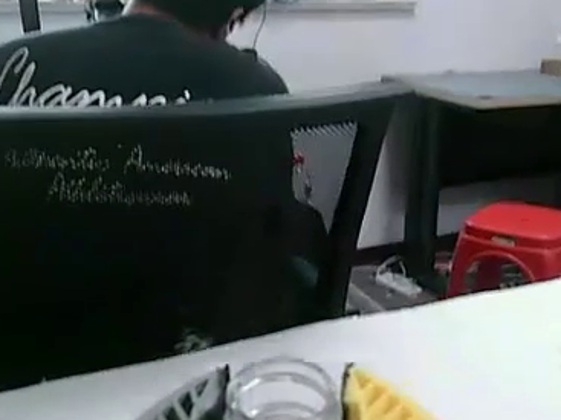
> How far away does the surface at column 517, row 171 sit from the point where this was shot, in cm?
240.2 cm
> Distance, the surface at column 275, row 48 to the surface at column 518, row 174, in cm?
95.6 cm
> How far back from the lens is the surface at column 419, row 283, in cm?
240.4 cm
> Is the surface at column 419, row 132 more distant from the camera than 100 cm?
Yes
